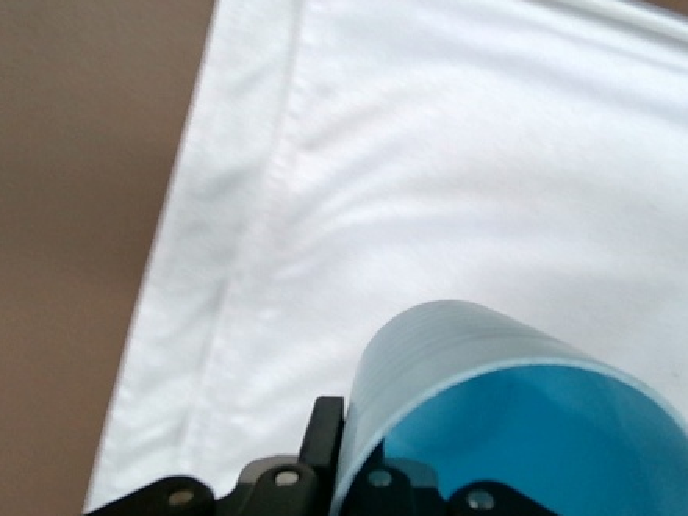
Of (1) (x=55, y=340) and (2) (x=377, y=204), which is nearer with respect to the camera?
(2) (x=377, y=204)

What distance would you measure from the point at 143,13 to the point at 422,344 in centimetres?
22.6

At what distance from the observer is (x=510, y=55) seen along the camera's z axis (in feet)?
0.929

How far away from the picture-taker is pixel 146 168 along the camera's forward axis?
311 millimetres

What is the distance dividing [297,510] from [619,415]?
0.331 ft

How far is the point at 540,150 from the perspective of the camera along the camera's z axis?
11.64 inches

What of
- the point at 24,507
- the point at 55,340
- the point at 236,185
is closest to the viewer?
the point at 236,185

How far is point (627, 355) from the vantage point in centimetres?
32.1

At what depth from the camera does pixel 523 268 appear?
1.024ft

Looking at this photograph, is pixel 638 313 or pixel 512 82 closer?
pixel 512 82

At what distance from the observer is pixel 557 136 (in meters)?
0.293

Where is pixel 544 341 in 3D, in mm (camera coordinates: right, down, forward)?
(54, 22, 160)

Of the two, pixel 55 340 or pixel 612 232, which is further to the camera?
pixel 55 340

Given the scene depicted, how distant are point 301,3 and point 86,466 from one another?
275 millimetres

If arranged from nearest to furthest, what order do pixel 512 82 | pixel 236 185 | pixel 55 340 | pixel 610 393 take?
pixel 610 393 < pixel 512 82 < pixel 236 185 < pixel 55 340

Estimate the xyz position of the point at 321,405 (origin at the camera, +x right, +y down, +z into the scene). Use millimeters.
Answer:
(-6, 38, 159)

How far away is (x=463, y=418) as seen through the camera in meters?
0.215

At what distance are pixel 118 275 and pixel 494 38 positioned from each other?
0.226 meters

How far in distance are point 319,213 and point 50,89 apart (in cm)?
14.6

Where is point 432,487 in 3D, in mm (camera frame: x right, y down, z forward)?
(18, 47, 127)

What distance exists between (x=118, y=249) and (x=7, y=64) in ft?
0.343

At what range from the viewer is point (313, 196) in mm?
308

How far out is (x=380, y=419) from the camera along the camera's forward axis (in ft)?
0.426
